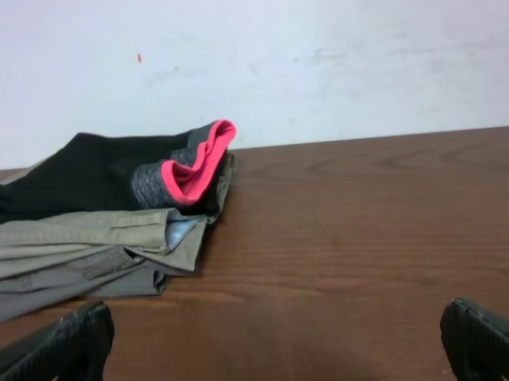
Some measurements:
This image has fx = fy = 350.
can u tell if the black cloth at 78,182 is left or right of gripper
left
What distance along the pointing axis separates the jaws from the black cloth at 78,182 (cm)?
28.5
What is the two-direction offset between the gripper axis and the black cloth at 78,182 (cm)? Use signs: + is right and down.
[-22.6, 8.8]
